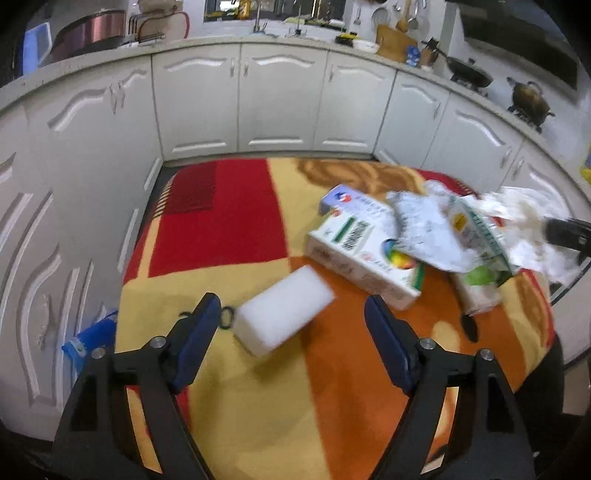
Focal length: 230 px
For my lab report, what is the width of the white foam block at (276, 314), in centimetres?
Somewhere near 3.0 cm.
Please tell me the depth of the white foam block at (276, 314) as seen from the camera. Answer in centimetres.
Estimated at 12.1 cm.
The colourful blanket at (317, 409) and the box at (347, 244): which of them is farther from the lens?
Looks like the box.
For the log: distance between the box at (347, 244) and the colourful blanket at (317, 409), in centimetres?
roughly 12.6 cm
